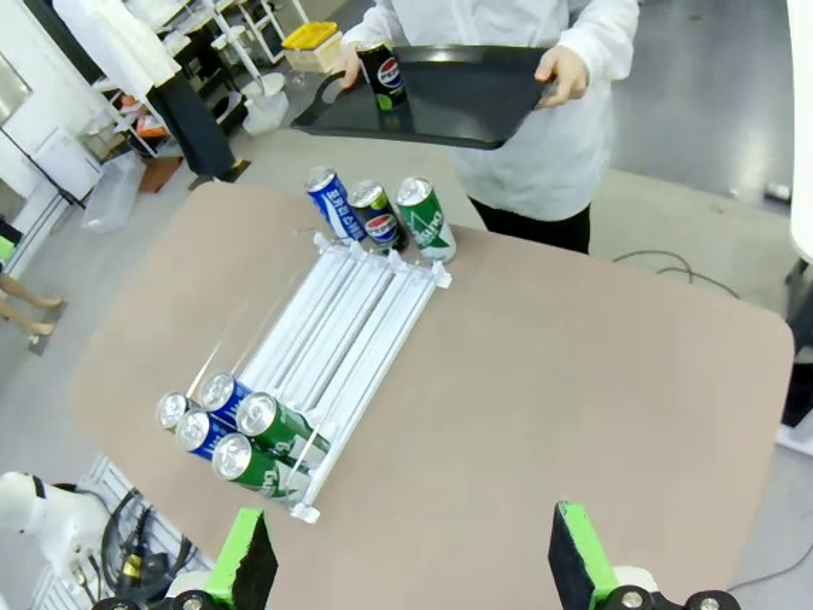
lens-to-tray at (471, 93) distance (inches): 25
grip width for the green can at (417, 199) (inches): 2
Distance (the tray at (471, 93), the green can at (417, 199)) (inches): 7
